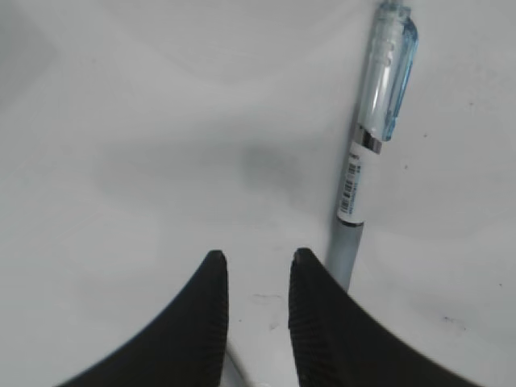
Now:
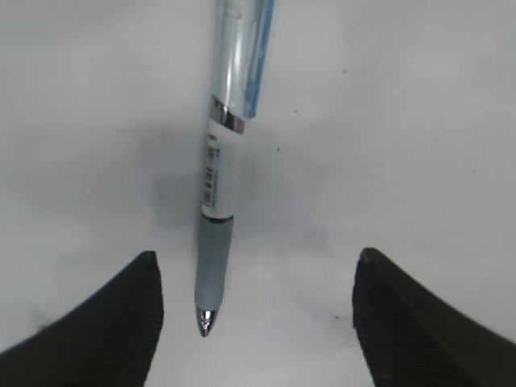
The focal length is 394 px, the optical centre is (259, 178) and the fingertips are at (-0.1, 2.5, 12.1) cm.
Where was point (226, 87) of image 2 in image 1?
[370, 116]
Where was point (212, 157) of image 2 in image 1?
[353, 172]
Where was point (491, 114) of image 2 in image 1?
out of view
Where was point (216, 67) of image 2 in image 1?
[363, 100]
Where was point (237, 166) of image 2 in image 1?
[373, 180]
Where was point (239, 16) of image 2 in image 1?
[388, 63]
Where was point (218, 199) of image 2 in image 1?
[355, 207]
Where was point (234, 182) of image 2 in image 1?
[368, 193]
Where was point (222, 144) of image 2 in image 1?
[363, 162]
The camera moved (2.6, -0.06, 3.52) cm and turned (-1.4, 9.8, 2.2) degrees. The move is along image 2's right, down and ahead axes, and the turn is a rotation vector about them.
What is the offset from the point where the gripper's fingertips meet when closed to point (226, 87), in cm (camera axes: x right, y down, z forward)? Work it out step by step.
Same point in image 1: (370, 116)
Lens distortion: small
Without the rotation = (370, 116) rotated by (1.4, -9.8, -2.2) degrees = (298, 105)
Disparity in x = 298 - 226 = 72 px
Pixels from centre = 298 - 259 = 39 px
Depth = (focal length * move right - pixels from centre * move ahead) / disparity = (394 * 2.6 - 39 * 3.52) / 72 = (1024.4 - 137.28) / 72 = 887.12 / 72 = 12.3 cm
Right of the camera = (x - centre x) * depth / focal length = (226 - 259) * 12.3 / 394 = -1.0 cm
Down from the camera = (y - centre y) * depth / focal length = (87 - 178) * 12.3 / 394 = -2.8 cm
From the fingertips = (right, down, depth) - fingertips = (-1.0, -2.8, 12.3) - (-0.1, 2.5, 12.1) = (-0.9, -5.3, 0.2) cm
Between the fingers? no
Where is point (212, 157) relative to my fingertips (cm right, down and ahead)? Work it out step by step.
Same point in image 1: (353, 172)
Lens distortion: small
Without the rotation = (353, 172) rotated by (1.4, -9.8, -2.2) degrees = (284, 160)
Disparity in x = 284 - 212 = 72 px
Pixels from centre = 284 - 259 = 25 px
Depth = (focal length * move right - pixels from centre * move ahead) / disparity = (394 * 2.6 - 25 * 3.52) / 72 = (1024.4 - 88) / 72 = 936.4 / 72 = 13.0 cm
Right of the camera = (x - centre x) * depth / focal length = (212 - 259) * 13.0 / 394 = -1.6 cm
Down from the camera = (y - centre y) * depth / focal length = (157 - 178) * 13.0 / 394 = -0.7 cm
From the fingertips = (right, down, depth) - fingertips = (-1.6, -0.7, 13.0) - (-0.1, 2.5, 12.1) = (-1.5, -3.2, 0.9) cm
Between the fingers? no
